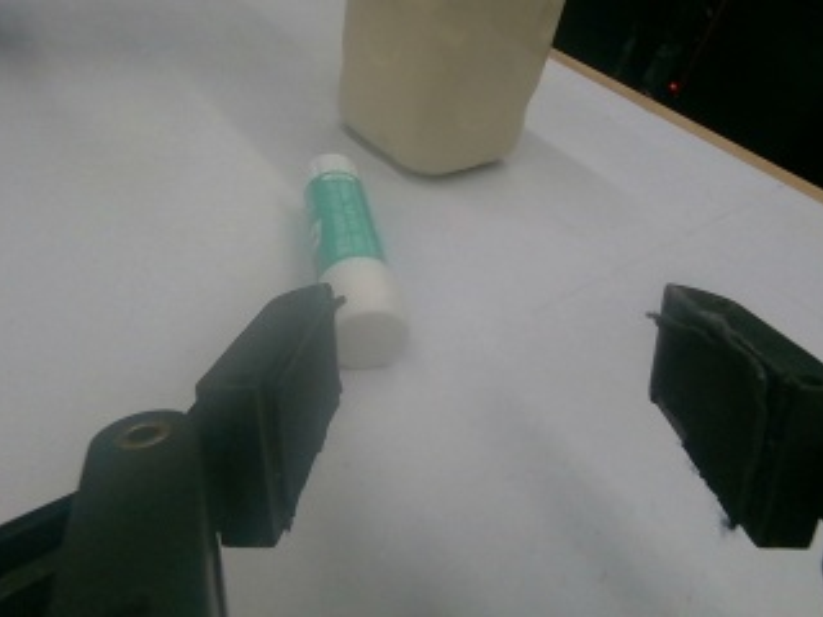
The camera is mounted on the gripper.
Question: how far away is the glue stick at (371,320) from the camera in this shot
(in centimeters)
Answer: ~16.5 cm

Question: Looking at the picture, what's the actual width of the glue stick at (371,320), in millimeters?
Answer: ~21 mm

